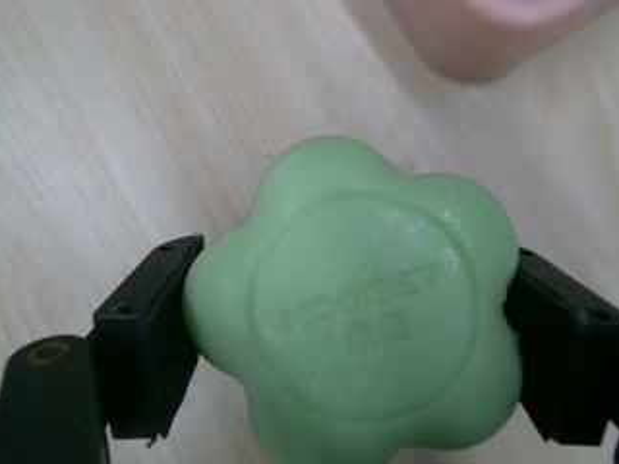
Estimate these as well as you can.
What is the depth value of pixel [101, 381] (cm)? 6.6
Estimate the distance from the camera to pixel [289, 248]. (in cm) 6.9
Tell me: pixel [422, 99] or pixel [192, 327], which is nearer the camera? pixel [192, 327]
Now find how far pixel [422, 99] is from pixel [101, 381]. (in cm) 12.0
Depth of pixel [571, 109] from the viewer (cm)? 14.0
For this image, determine the depth of pixel [120, 26]. (in cm) 13.2
how far is pixel [571, 109] from pixel [120, 26] in real life
(in cm) 14.9
